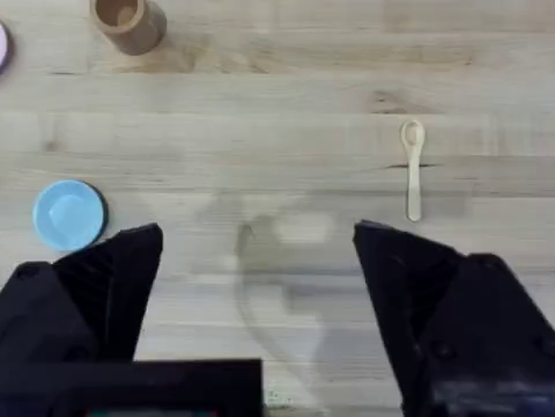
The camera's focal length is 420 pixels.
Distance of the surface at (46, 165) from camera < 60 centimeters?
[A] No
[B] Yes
B
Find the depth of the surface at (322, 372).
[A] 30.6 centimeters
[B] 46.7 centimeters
B
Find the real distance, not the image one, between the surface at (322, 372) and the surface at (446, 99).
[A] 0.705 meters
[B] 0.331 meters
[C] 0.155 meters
B
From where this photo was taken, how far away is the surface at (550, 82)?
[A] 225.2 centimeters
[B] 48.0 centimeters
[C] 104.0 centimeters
B
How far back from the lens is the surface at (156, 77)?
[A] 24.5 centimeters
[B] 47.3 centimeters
B
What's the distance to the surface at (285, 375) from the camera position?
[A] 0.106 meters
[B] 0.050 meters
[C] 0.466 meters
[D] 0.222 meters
C
